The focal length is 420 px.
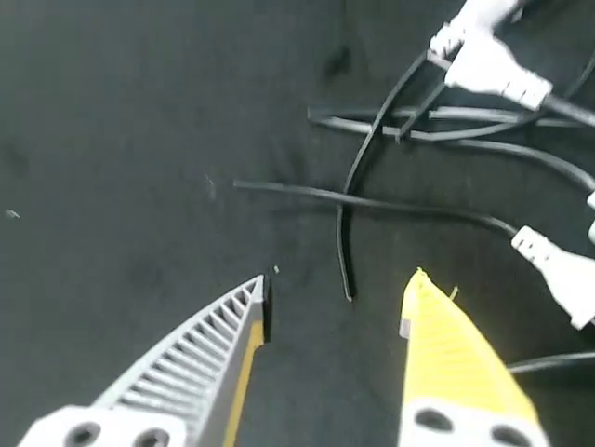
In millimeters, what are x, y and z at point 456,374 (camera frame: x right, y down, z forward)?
(34, 32, 86)

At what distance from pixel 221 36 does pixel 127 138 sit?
0.09m

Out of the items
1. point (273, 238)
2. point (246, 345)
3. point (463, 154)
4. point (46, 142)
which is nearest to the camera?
point (246, 345)

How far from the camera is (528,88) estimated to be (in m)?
0.17

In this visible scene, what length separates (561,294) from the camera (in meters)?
0.15

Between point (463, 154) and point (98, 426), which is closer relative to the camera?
point (98, 426)

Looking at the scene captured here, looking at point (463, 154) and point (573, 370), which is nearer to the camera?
point (573, 370)

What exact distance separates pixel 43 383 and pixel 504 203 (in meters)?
0.27

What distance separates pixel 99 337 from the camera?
246mm

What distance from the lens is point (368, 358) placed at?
0.19m

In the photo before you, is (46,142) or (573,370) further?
(46,142)

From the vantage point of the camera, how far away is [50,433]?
0.07m

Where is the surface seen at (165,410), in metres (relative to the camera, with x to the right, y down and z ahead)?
(-0.022, 0.035, 0.078)

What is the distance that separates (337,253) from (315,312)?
0.097 ft

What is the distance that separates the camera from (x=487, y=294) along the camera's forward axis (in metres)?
0.17

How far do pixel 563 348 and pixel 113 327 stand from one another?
0.22m

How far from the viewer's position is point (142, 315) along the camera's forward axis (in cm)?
23.7

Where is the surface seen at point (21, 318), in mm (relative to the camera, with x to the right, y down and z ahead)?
(-171, 64, 272)

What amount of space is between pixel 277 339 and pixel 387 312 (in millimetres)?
55

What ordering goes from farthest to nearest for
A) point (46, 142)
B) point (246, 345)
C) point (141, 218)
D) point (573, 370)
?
point (46, 142) > point (141, 218) > point (573, 370) > point (246, 345)

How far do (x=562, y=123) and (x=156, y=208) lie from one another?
0.21 m

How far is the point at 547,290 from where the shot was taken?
166mm

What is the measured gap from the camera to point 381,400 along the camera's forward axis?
0.596 feet
